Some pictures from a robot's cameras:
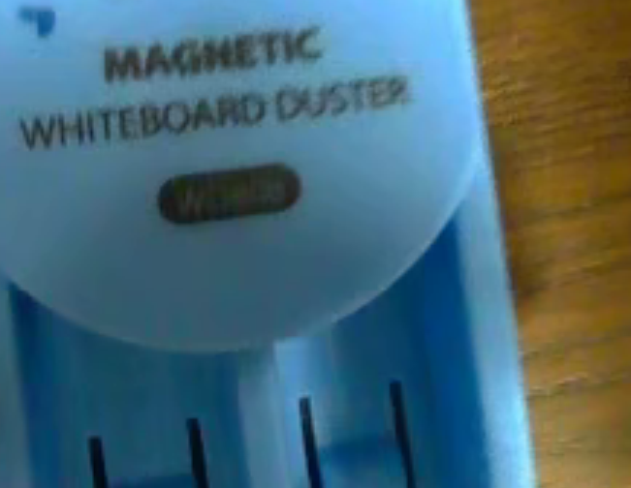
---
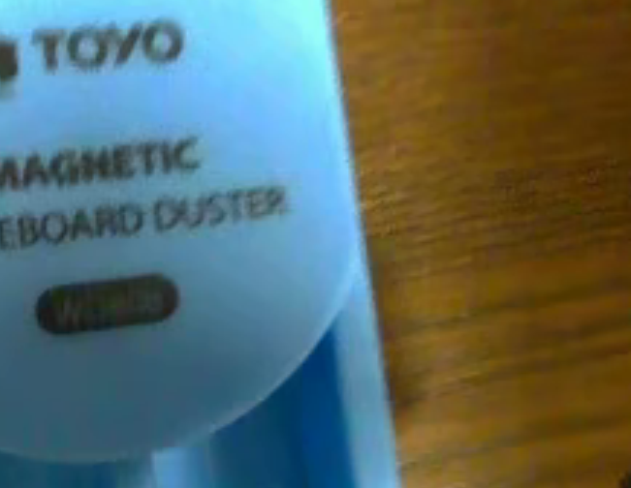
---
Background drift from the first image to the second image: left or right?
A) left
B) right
A
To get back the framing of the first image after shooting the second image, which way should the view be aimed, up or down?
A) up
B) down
B
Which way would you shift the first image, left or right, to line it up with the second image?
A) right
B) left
B
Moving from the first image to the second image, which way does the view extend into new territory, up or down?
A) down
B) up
B
